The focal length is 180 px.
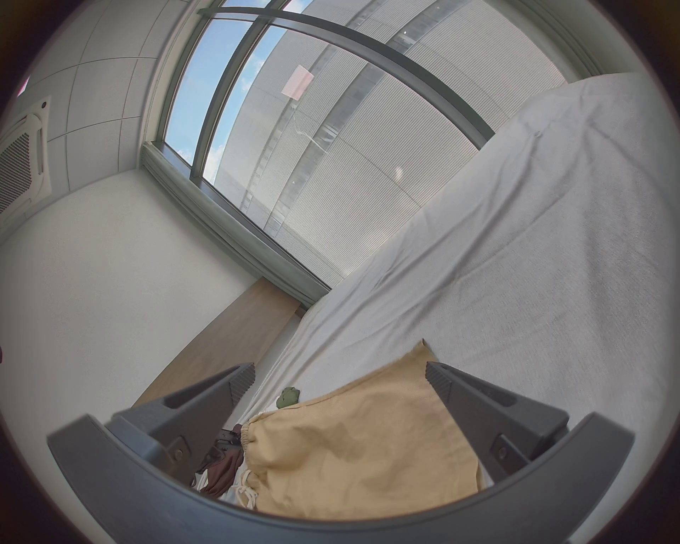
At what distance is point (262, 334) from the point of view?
1126mm

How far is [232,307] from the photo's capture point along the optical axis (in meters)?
1.13

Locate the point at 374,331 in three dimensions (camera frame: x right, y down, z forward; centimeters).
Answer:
(7.9, 12.8, 38.8)

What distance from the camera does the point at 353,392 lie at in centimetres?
28.1

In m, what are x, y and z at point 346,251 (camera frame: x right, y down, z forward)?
(0.049, -0.142, 1.253)

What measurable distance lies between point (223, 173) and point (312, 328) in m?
1.42

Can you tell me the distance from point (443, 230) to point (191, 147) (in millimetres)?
2027

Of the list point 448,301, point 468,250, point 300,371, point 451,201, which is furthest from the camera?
point 300,371

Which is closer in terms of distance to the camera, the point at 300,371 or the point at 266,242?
the point at 300,371

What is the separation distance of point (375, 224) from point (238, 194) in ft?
3.66

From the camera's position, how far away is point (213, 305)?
3.649ft

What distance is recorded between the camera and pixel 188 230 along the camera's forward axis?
1301mm

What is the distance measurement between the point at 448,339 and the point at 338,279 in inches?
46.70

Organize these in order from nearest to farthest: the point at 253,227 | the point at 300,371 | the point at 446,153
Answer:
the point at 300,371, the point at 446,153, the point at 253,227

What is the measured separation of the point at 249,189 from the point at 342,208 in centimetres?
76.4

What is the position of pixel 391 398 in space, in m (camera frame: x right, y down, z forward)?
(0.066, 0.160, 0.201)

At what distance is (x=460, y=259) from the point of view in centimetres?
29.4

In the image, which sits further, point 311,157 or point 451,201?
point 311,157

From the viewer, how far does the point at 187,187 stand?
1.15m

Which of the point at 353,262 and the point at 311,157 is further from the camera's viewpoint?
the point at 353,262

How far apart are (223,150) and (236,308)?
1233 millimetres

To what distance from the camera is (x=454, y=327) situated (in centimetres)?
21.4

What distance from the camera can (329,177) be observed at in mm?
1041
